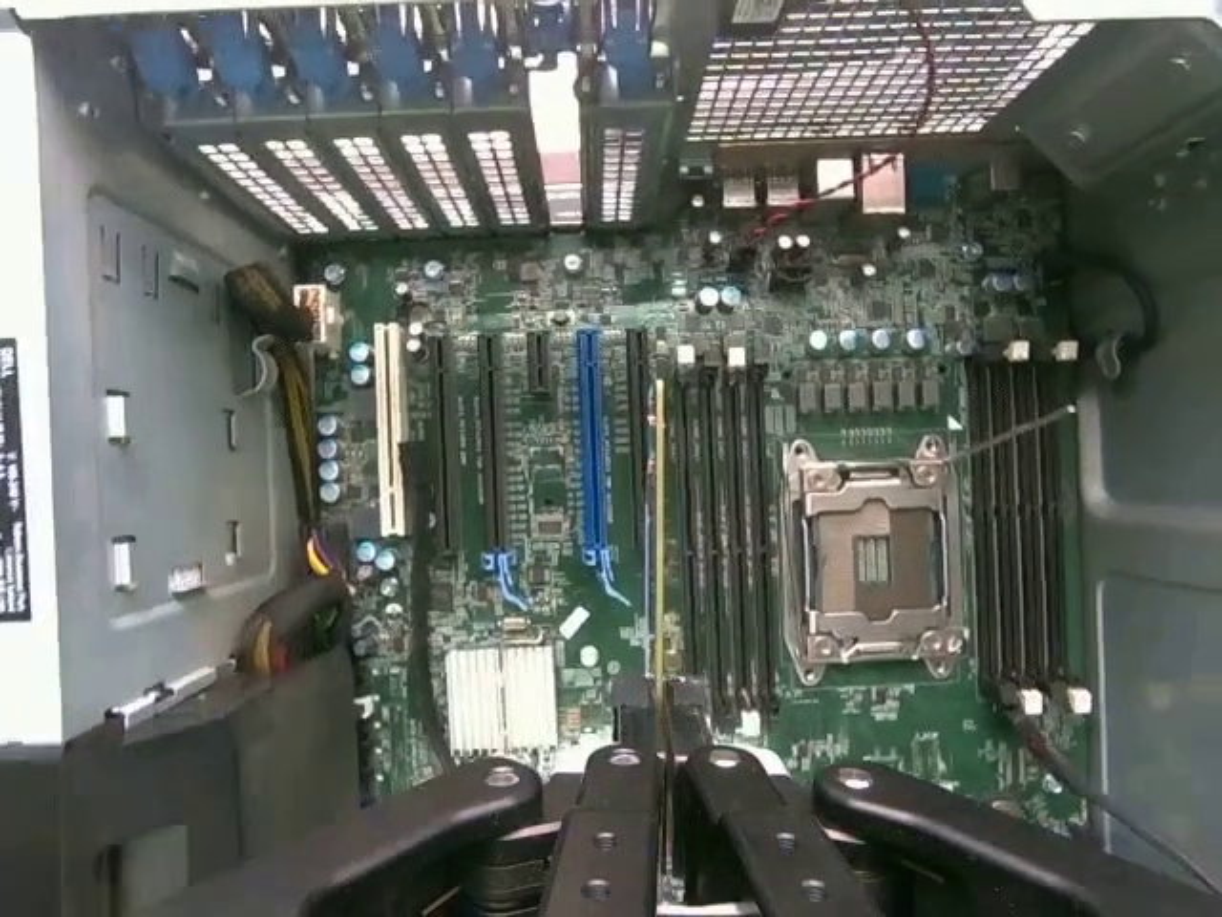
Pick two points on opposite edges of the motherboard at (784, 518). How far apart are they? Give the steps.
True size ≈ 30.7 cm
Edges: (353, 552), (1076, 496)
Apparent size = √((1076 - 353)² + (552 - 496)²) = 725 px
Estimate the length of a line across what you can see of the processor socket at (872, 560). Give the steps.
True size ≈ 8.3 cm
Edges: (868, 463), (877, 660)
Apparent size = √((877 - 868)² + (660 - 463)²) = 197 px
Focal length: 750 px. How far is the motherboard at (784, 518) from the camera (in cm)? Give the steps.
Distance from the camera = focal length · true size / apparent size = 750 · 30.7 / 725 = 31.8 cm
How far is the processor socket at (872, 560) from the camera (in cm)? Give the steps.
Distance from the camera = focal length · true size / apparent size = 750 · 8.3 / 197 = 31.6 cm
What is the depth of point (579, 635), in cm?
31.7
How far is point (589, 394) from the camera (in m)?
0.307
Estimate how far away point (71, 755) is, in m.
0.171
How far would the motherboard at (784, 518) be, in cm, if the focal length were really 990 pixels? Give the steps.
Distance from the camera = focal length · true size / apparent size = 990 · 30.7 / 725 = 41.9 cm
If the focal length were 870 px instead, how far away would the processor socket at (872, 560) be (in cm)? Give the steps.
Distance from the camera = focal length · true size / apparent size = 870 · 8.3 / 197 = 36.7 cm
